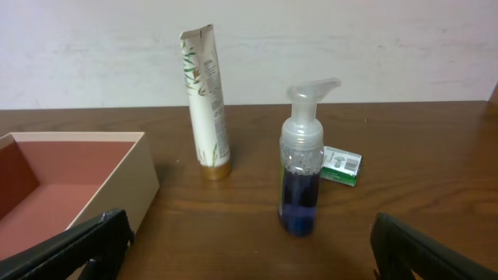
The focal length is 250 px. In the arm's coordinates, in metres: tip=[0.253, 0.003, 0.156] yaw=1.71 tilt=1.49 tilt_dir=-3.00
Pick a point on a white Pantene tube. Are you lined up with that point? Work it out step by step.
White Pantene tube: pixel (201, 68)
Where the gripper would land if lowered vertically: below the picture
Offset right in the picture ≈ -0.053 m
Offset up in the picture ≈ 0.232 m
Picture right, in the arm's axes = (cos(yaw), sin(yaw)) = (cos(1.71), sin(1.71)) = (-0.139, 0.990)
Picture up, in the arm's axes = (-sin(yaw), cos(yaw)) = (-0.990, -0.139)
Move = offset right * picture right + offset up * picture up = -0.053 * (-0.139, 0.990) + 0.232 * (-0.990, -0.139) = (-0.222, -0.085) m
New position = tip + move = (0.253, 0.003) + (-0.222, -0.085) = (0.031, -0.082) m
Distance to move = sqrt((-0.222)^2 + (-0.085)^2) = 0.238 m
Lined up (within 0.02 m)? 0.238 >= 0.02, so no
